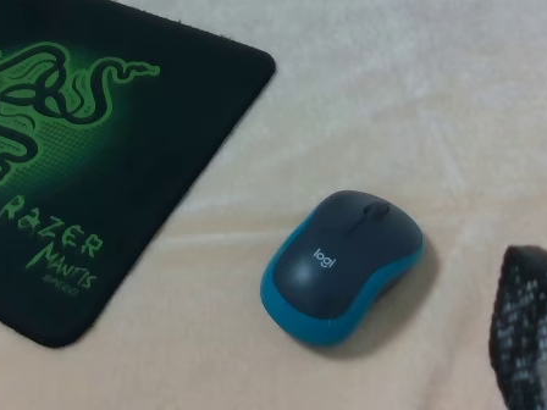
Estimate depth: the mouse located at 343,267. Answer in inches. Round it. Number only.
14

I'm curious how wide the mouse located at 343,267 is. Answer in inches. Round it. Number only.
2

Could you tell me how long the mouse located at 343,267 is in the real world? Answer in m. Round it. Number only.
0.09

